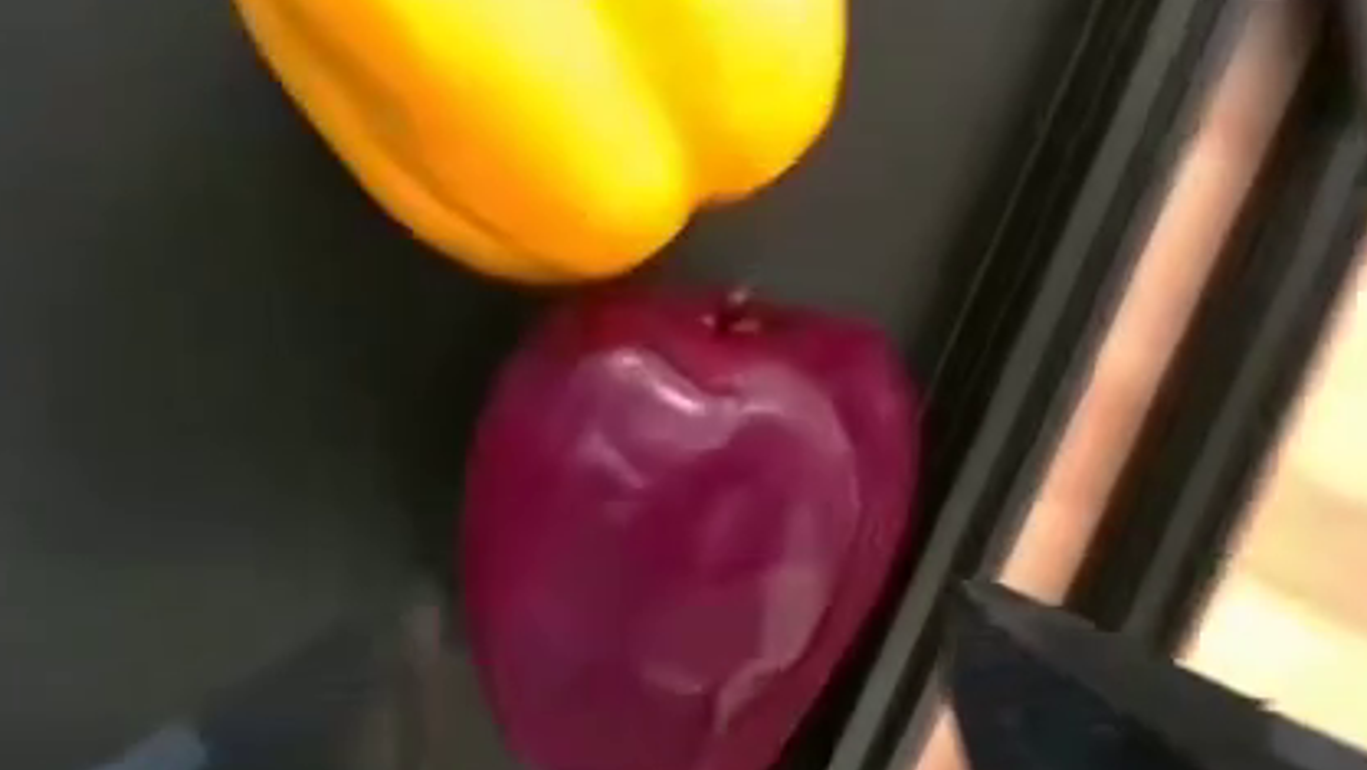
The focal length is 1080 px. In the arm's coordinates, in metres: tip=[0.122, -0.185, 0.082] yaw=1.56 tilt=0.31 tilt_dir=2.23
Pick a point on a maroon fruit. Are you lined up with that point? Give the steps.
Maroon fruit: at (690, 545)
Going straight down, the gripper lands at: (625, 554)
Gap right in the image ≈ 0.008 m
Gap up in the image ≈ 0.001 m
Image right, in the arm's axes = (cos(yaw), sin(yaw)) = (cos(1.56), sin(1.56)) = (0.011, 1.000)
Image up, in the arm's axes = (-sin(yaw), cos(yaw)) = (-1.000, 0.011)
Move = gap right · image right + gap up · image up = 0.008 · (0.011, 1.000) + 0.001 · (-1.000, 0.011) = (-0.001, 0.008) m
Goal = tip + move = (0.122, -0.185) + (-0.001, 0.008) = (0.121, -0.177) m
Distance to move = √((-0.001)² + 0.008²) = 0.008 m
Lined up (within 0.02 m)? 0.008 < 0.02, so yes
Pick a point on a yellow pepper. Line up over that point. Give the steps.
Yellow pepper: at (542, 37)
Going straight down, the gripper lands at: (625, 554)
Gap right in the image ≈ -0.013 m
Gap up in the image ≈ 0.065 m
Image right, in the arm's axes = (cos(yaw), sin(yaw)) = (cos(1.56), sin(1.56)) = (0.011, 1.000)
Image up, in the arm's axes = (-sin(yaw), cos(yaw)) = (-1.000, 0.011)
Move = gap right · image right + gap up · image up = -0.013 · (0.011, 1.000) + 0.065 · (-1.000, 0.011) = (-0.065, -0.012) m
Goal = tip + move = (0.122, -0.185) + (-0.065, -0.012) = (0.057, -0.197) m
Distance to move = √((-0.065)² + (-0.012)²) = 0.066 m
Lined up before the move (within 0.02 m)? 0.066 ≥ 0.02, so no
